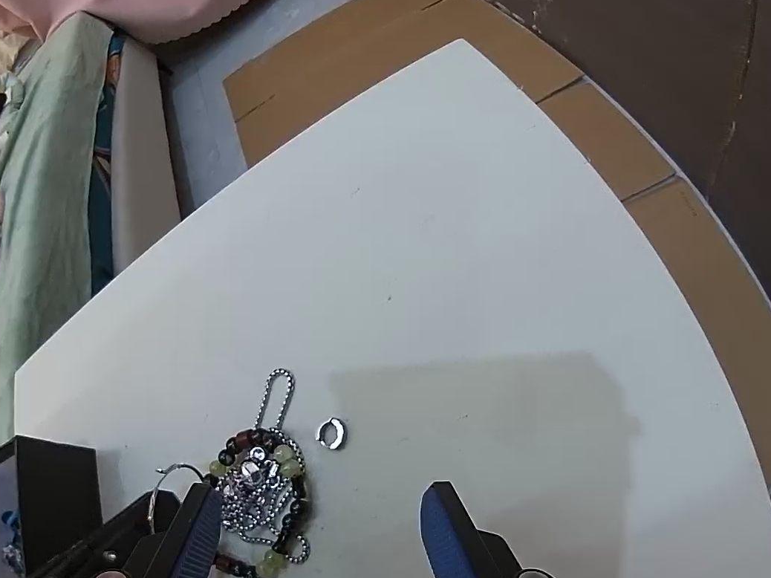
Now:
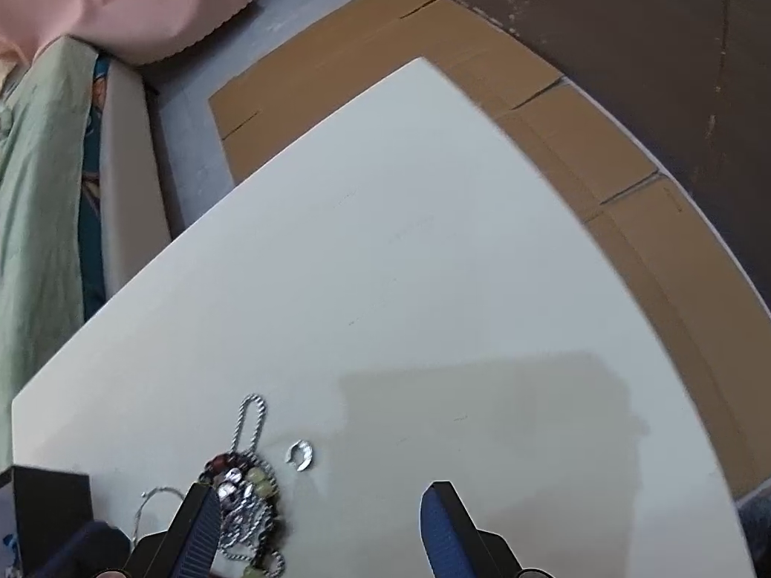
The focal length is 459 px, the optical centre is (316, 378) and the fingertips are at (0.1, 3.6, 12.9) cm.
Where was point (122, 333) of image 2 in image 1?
[130, 310]
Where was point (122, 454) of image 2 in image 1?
[131, 432]
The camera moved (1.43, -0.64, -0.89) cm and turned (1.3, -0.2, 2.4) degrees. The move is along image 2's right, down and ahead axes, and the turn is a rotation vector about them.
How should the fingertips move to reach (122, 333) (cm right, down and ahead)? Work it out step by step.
Same point in image 1: (130, 310)
Lens distortion: too large to triangulate
Depth: about 28.5 cm
Right of the camera: about -12.9 cm
Down from the camera: about -2.9 cm
Offset = (right, down, depth) - fingertips = (-12.9, -2.9, 28.5) - (0.1, 3.6, 12.9) = (-13.0, -6.5, 15.6) cm
Between the fingers? no
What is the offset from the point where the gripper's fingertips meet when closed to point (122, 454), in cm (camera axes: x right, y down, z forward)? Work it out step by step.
Same point in image 1: (131, 432)
Lens distortion: too large to triangulate
Depth: about 25.9 cm
Right of the camera: about -11.8 cm
Down from the camera: about 4.6 cm
Offset = (right, down, depth) - fingertips = (-11.8, 4.6, 25.9) - (0.1, 3.6, 12.9) = (-11.9, 1.0, 13.0) cm
Between the fingers? no
